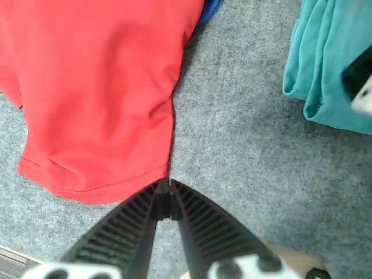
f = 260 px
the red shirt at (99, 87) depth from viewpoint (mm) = 205
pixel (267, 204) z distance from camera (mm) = 225
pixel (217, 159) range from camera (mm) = 232
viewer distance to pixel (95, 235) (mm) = 92
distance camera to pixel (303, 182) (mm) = 220
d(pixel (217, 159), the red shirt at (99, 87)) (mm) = 115
